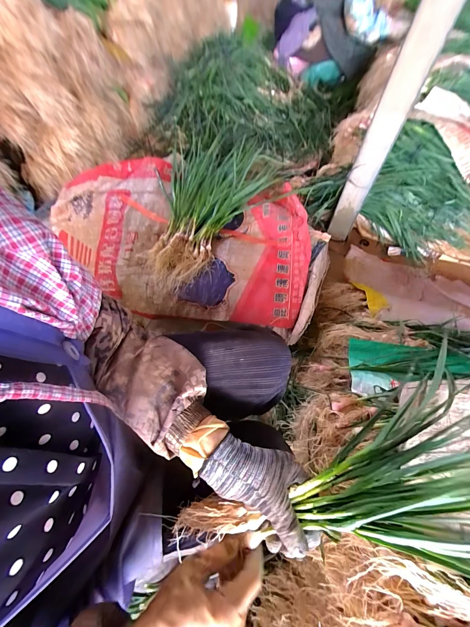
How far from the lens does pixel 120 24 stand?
106.3 cm

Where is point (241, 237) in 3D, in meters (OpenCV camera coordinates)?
(0.020, -0.226, 0.807)

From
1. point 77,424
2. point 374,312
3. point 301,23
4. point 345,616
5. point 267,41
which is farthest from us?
point 267,41

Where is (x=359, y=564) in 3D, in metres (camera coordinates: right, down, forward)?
(0.154, 0.310, 0.335)

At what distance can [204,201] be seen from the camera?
796 millimetres

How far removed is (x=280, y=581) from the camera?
1.493 feet

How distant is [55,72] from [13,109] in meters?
0.21

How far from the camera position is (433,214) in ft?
3.02

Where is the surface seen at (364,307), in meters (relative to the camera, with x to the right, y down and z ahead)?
(0.404, -0.019, 0.843)

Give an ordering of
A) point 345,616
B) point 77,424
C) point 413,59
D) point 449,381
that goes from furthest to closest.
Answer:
point 413,59, point 449,381, point 345,616, point 77,424

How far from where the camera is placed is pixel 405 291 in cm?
96.7

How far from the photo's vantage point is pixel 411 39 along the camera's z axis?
52.2 centimetres

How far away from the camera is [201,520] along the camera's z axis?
31.2cm

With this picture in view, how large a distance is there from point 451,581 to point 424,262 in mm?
989

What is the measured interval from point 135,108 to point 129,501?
1.59 m

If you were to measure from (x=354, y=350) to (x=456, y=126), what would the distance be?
85.1 cm

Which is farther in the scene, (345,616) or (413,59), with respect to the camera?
(413,59)

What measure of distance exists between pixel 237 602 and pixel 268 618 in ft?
0.90

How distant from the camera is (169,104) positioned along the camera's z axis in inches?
55.12

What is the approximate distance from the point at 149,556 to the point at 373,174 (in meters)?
1.00

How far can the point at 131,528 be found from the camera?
0.34 metres

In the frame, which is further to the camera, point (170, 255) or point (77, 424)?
point (170, 255)

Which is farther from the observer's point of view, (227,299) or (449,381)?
(227,299)
